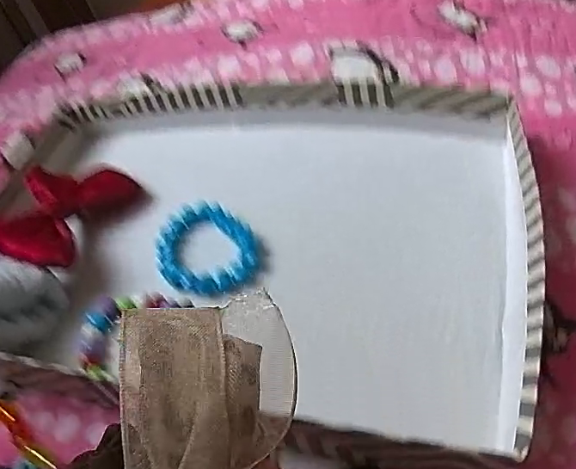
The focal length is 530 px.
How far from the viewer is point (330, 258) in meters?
0.274

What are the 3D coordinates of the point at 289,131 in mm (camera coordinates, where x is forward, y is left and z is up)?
(358, -3, 70)

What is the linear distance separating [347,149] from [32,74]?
14.98 inches

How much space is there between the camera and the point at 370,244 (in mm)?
277

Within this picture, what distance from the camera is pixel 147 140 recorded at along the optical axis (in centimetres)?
38.8

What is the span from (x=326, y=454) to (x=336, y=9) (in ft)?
1.245

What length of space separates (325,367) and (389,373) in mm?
29

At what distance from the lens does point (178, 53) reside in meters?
0.469

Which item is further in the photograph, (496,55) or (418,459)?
(496,55)

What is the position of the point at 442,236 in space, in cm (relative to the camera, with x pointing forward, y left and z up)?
(27.5, -8.2, 0.2)

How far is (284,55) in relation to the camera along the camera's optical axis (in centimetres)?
41.9

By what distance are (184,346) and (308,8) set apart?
41.8 centimetres

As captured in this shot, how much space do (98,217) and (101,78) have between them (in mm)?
206

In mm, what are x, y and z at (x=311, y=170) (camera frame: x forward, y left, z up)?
(326, -15, 39)

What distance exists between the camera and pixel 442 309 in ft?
0.797

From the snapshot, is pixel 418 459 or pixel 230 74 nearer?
pixel 418 459

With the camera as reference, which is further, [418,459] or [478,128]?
[478,128]

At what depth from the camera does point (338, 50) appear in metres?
0.405

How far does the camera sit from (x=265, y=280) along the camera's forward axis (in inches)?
10.67

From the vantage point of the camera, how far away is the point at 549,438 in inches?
7.55

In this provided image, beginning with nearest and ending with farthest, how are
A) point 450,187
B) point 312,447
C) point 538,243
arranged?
point 312,447, point 538,243, point 450,187

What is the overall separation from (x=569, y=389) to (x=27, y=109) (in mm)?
491

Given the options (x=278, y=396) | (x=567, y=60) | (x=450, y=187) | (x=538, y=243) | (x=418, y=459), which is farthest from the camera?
(x=567, y=60)
